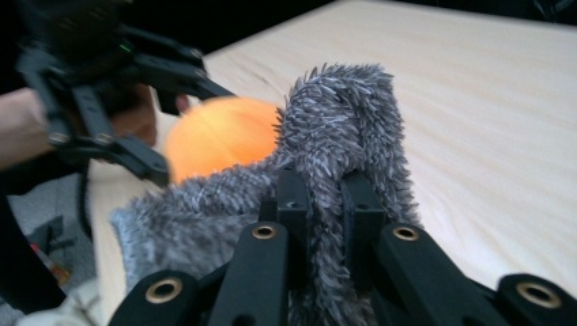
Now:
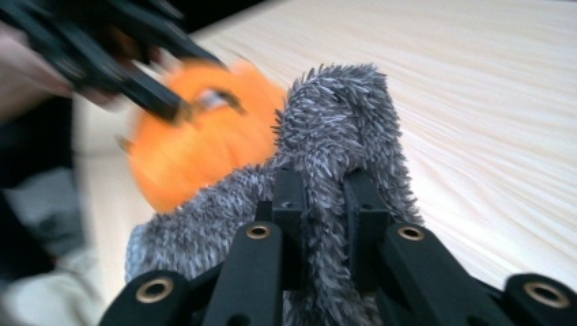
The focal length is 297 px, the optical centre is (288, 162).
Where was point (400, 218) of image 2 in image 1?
on the gripper
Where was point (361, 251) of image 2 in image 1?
on the gripper
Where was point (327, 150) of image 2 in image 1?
moved
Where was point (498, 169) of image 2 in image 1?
out of view
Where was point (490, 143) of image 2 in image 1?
[568, 212]
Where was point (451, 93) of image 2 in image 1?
[510, 143]
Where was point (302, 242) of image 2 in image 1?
on the gripper
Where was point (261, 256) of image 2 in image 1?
on the gripper
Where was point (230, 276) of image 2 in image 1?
on the gripper
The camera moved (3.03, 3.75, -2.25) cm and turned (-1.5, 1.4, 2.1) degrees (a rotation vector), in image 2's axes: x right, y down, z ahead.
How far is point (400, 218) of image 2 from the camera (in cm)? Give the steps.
In image 1: it moves with the camera, so can't triangulate
Depth ≈ 9.3 cm
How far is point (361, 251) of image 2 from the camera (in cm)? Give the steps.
In image 1: it moves with the camera, so can't triangulate
Depth ≈ 7.5 cm
